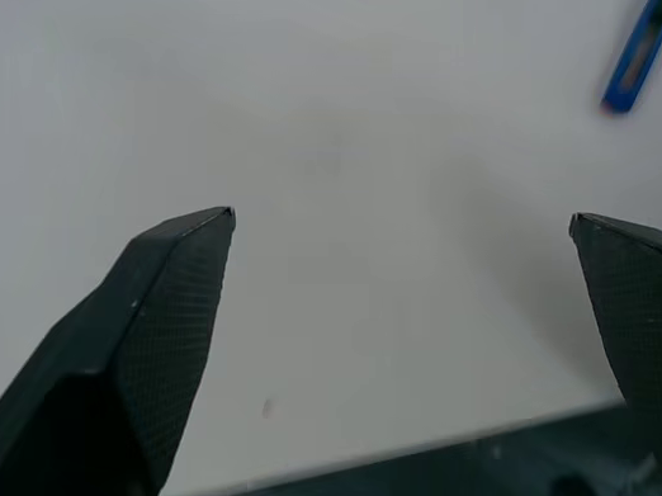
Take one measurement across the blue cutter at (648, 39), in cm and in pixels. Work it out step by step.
Real span ≈ 1.4 cm
Edges: (632, 31), (661, 45)
Apparent span = √((661 − 632)² + (45 − 31)²) = 32 px
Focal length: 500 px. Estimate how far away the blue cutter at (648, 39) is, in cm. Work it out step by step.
Distance from the camera = focal length × real span / apparent span = 500 × 1.4 / 32 = 21.9 cm
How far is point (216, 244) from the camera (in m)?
0.092
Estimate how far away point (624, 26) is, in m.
0.235
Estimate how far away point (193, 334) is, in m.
0.080
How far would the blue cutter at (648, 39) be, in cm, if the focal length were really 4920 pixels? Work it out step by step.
Distance from the camera = focal length × real span / apparent span = 4920 × 1.4 / 32 = 215.2 cm
